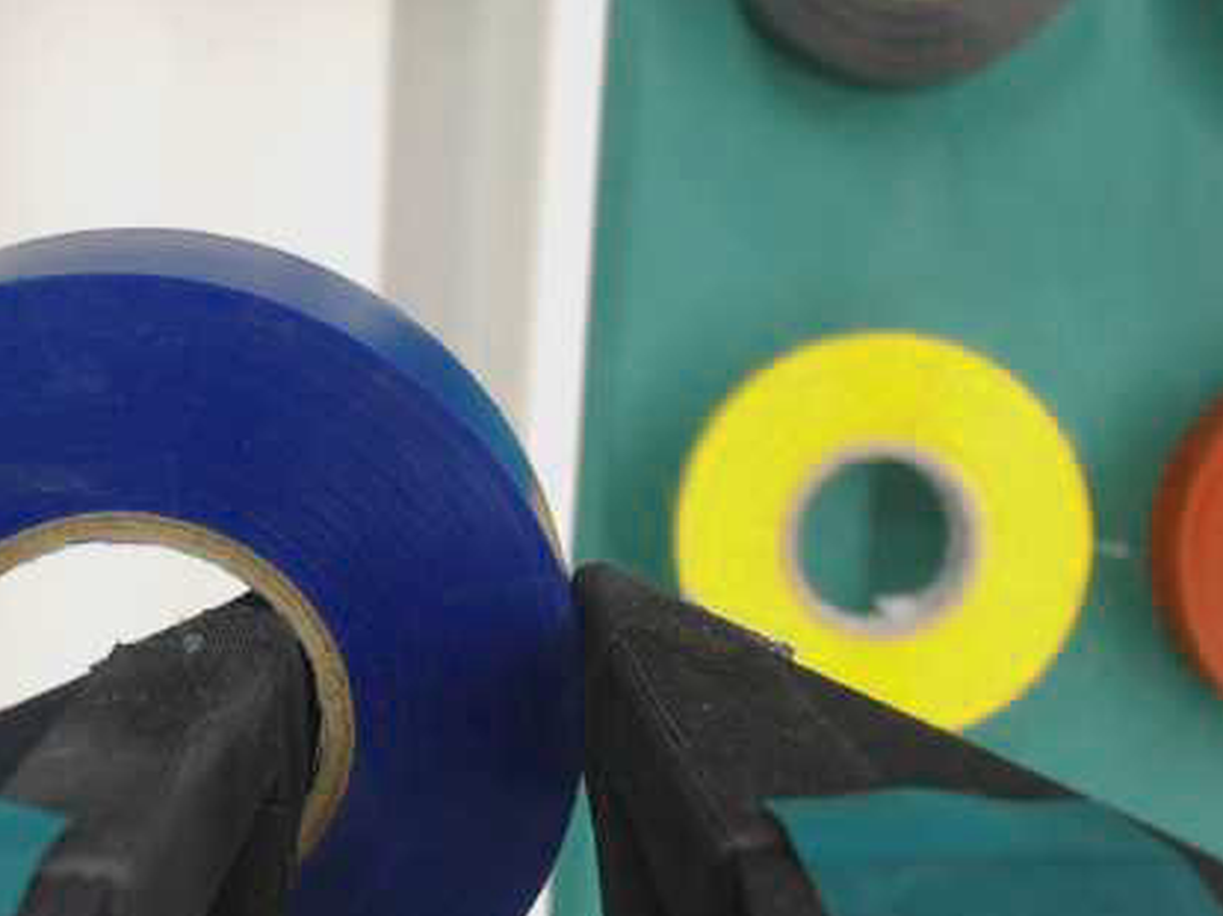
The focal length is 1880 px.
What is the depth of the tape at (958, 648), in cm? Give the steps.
True span ≈ 7.7 cm
Edges: (715, 411), (1077, 612)
Apparent span = sqrt((1077 - 715)^2 + (612 - 411)^2) = 414 px
Depth = focal length * true span / apparent span = 1880 * 7.7 / 414 = 35.0 cm
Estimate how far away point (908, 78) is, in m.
0.345
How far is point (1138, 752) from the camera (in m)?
0.370
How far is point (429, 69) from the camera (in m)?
0.371
